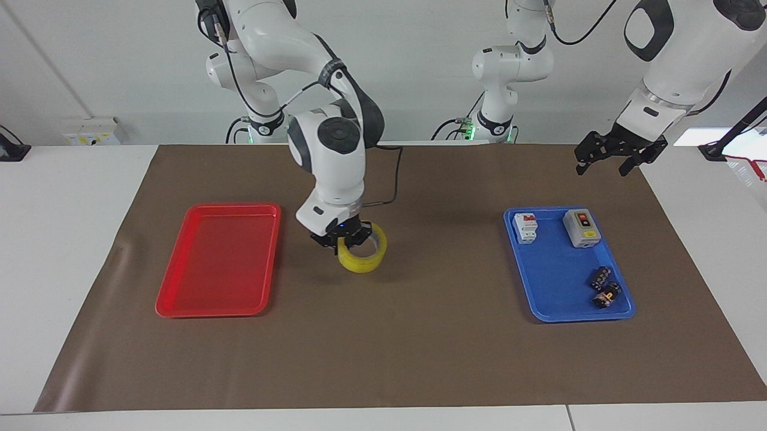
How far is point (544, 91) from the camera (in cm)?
185.5
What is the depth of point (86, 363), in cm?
81.6
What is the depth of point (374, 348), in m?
0.850
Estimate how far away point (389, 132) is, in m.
2.034
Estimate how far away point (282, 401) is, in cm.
78.5
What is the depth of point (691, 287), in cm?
96.2
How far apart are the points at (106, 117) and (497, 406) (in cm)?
214.8
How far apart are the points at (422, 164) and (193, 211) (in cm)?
70.0
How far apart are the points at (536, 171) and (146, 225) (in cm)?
117.6
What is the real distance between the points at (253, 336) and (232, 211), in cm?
37.6
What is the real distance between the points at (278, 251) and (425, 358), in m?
0.464
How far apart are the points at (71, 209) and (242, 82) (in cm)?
61.1
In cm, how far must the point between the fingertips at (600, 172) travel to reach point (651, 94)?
21.6
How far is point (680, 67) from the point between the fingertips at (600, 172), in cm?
26.8
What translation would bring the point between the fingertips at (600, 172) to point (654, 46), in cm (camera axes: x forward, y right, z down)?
-20.8, -4.1, -16.5
